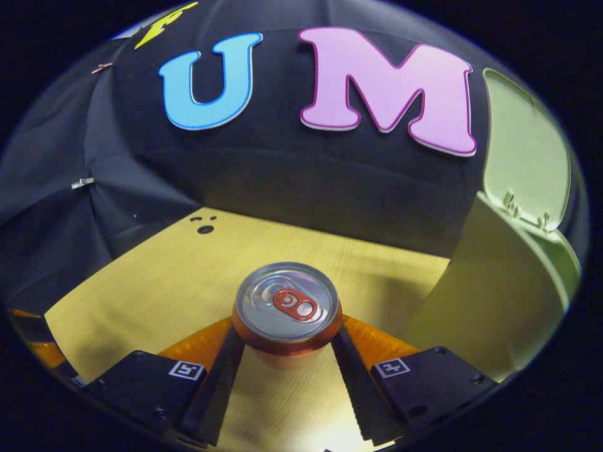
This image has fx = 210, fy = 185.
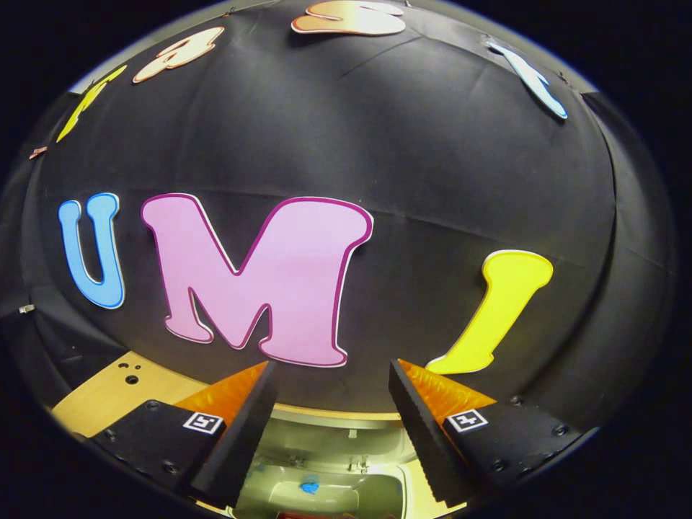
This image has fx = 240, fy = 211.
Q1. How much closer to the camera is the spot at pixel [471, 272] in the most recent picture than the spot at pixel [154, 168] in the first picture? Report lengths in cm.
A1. 29.4 centimeters

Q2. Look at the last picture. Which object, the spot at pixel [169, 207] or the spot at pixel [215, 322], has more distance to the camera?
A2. the spot at pixel [215, 322]

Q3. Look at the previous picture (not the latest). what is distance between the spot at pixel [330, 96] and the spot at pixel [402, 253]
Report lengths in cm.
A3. 47.4 centimeters

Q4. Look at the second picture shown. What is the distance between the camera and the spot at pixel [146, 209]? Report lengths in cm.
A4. 25.8 centimeters

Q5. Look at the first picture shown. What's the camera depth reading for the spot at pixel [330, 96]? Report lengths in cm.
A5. 31.2 centimeters

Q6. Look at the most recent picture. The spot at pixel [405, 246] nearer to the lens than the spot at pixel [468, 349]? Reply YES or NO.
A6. YES

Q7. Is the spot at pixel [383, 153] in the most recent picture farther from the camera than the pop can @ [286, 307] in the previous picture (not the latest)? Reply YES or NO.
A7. YES

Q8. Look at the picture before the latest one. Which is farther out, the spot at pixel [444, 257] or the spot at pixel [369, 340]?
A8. the spot at pixel [444, 257]

